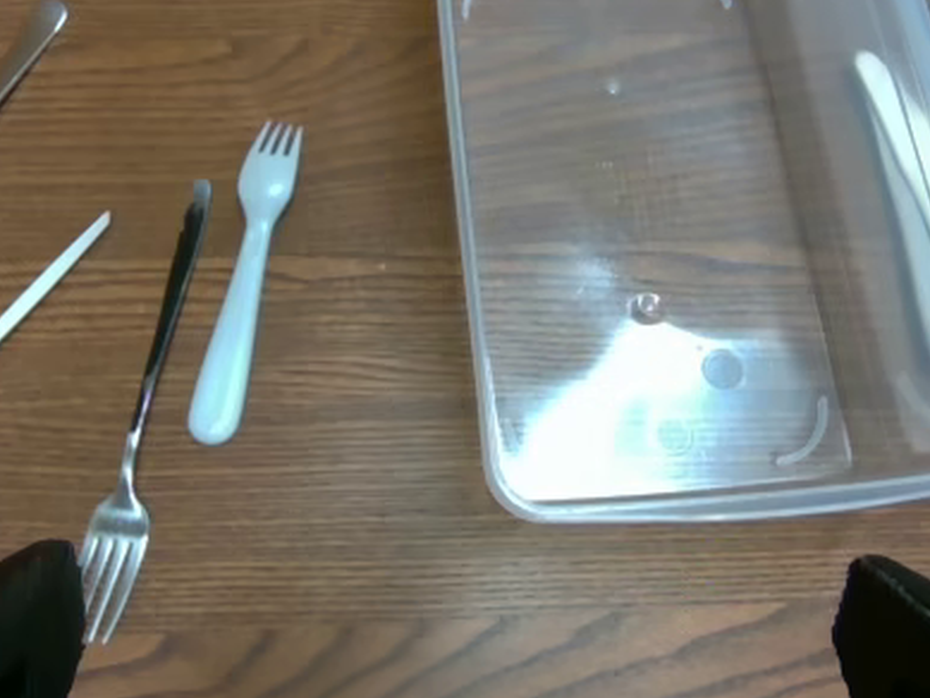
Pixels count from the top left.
**Question:** Along the approach direction, how far must the gripper still advance to reach the white plastic utensil at (266, 180), in centimetres? A rough figure will do.
**Answer:** 28

**Question:** side-to-side offset of the black-handled metal fork at (118, 522) from fingertips
Measure in centimetres. A rough figure will do. Positive means left.
**Answer:** 14

**Question:** gripper pushed 10 cm where it points... still short of the black-handled metal fork at (118, 522)? (Y/N)
**Answer:** Y.

**Question:** how far left-right is the white plastic utensil at (266, 180) relative to the hand
Measure in centimetres. A rough figure will do. Positive means left.
**Answer:** 9

